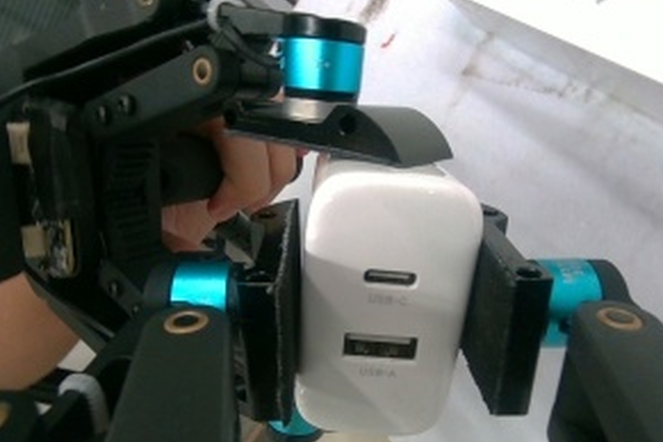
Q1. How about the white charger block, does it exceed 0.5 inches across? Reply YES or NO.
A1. YES

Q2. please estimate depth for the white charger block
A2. From the viewpoint of this photo, the white charger block is 3.1 inches away.

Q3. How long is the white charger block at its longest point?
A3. The physical length of the white charger block comes to roughly 1.9 inches.

